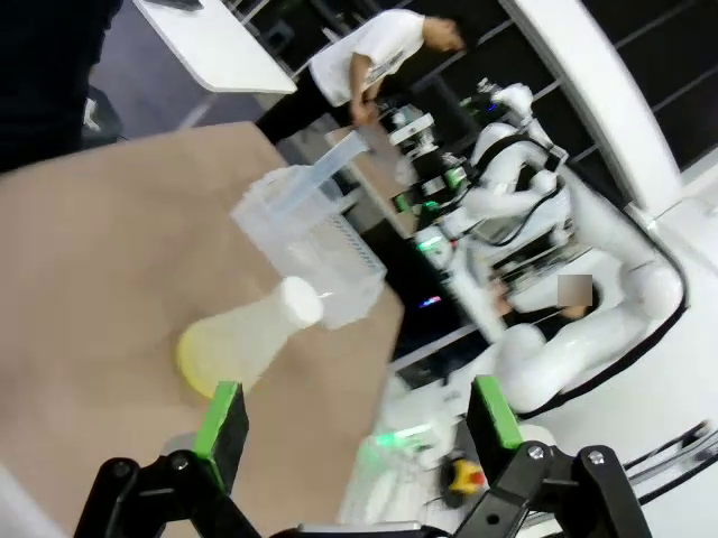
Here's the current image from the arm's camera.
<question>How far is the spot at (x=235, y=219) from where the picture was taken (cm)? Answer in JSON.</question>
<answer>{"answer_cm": 65}</answer>
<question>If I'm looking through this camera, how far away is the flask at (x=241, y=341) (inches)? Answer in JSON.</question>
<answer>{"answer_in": 16}</answer>
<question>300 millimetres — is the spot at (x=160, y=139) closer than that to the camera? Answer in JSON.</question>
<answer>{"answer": false}</answer>
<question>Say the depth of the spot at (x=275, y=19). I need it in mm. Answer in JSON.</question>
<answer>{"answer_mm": 4139}</answer>
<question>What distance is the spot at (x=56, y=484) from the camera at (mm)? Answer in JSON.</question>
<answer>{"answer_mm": 240}</answer>
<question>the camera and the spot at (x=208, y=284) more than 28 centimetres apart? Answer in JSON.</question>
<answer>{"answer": true}</answer>
